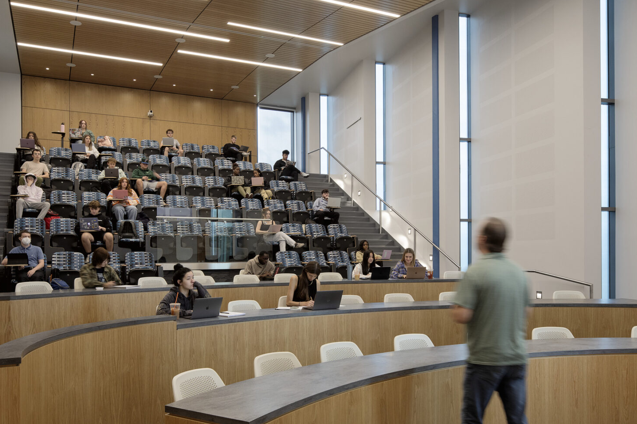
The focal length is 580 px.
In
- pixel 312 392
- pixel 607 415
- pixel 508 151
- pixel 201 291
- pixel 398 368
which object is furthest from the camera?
pixel 508 151

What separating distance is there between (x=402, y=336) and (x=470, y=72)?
10.5m

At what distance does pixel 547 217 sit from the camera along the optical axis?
11.0 meters

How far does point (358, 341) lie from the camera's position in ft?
20.1

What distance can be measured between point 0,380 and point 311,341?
3.16 metres

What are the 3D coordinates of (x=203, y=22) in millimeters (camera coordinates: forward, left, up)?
(12645, 2518, 4158)

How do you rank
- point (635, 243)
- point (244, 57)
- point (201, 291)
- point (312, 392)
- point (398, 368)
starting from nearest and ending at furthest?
point (312, 392)
point (398, 368)
point (201, 291)
point (635, 243)
point (244, 57)

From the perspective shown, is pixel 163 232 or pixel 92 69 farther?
pixel 92 69

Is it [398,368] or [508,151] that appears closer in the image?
[398,368]

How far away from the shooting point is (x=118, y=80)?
58.3 ft

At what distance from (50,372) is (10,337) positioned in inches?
102

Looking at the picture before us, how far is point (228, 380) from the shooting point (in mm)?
5072

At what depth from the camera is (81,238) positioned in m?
9.82

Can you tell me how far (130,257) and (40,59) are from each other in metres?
8.79

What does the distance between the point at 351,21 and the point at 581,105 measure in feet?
16.4

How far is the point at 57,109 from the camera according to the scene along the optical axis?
17.7 metres

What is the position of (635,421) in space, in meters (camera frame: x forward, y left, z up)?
(4.87, -2.62, -1.74)

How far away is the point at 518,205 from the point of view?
11.8 m

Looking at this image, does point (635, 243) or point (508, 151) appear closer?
point (635, 243)

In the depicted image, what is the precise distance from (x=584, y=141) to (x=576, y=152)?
0.88 feet

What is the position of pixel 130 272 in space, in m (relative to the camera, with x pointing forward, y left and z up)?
(9.61, 3.14, -1.01)

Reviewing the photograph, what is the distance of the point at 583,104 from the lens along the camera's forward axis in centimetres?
1012

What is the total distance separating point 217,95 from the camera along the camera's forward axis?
1985 centimetres
